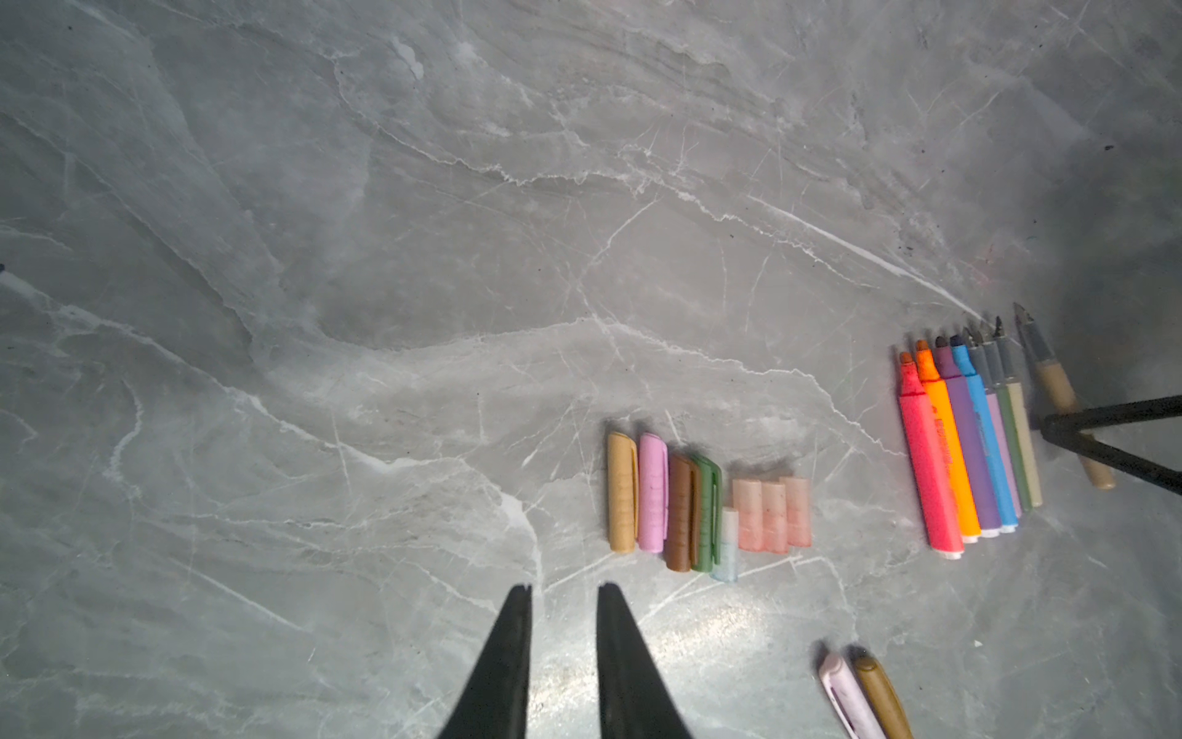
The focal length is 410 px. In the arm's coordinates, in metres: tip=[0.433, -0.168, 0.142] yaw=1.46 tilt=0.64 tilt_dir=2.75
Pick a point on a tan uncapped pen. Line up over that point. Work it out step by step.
Tan uncapped pen: pixel (1054, 383)
Spot straight below the gripper: (514, 516)
Offset right in the picture ≈ 0.387 m
Offset up in the picture ≈ 0.071 m
Picture right, in the arm's axes = (cos(yaw), sin(yaw)) = (cos(1.46), sin(1.46)) = (0.111, 0.994)
Picture up, in the arm's axes = (-sin(yaw), cos(yaw)) = (-0.994, 0.111)
Move = offset right × picture right + offset up × picture up = 0.387 × (0.111, 0.994) + 0.071 × (-0.994, 0.111) = (-0.028, 0.393) m
Target = tip + move = (0.433, -0.168) + (-0.028, 0.393) = (0.405, 0.225) m
Length of the move = √((-0.028)² + 0.393²) = 0.394 m
Lined up before the move (within 0.02 m)? 0.394 ≥ 0.02, so no
